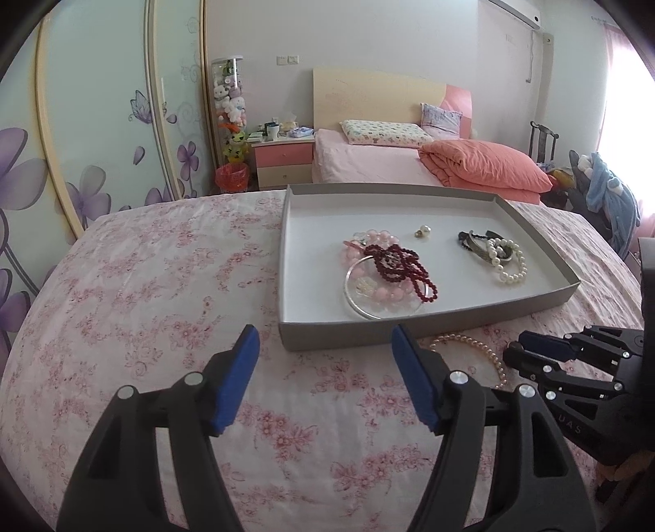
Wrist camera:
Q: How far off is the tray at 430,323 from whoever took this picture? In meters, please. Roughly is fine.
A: 0.16 m
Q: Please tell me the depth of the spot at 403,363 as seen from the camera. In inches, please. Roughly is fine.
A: 4 in
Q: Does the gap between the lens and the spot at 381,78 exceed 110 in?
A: No
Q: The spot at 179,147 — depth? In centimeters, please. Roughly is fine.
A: 127 cm
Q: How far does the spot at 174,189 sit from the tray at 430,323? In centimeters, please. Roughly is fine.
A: 157 cm
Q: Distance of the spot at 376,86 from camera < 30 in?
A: No
